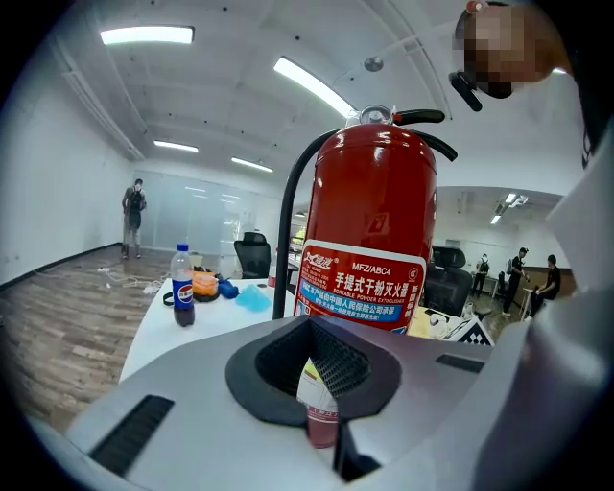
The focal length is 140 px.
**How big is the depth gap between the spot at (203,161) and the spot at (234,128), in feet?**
Roughly 2.3 feet.

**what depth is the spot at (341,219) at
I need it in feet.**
Roughly 0.3 feet.

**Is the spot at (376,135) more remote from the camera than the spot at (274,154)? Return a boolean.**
False

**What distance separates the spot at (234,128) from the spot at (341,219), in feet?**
Roughly 15.3 feet.

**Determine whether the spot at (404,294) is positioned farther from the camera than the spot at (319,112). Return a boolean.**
False

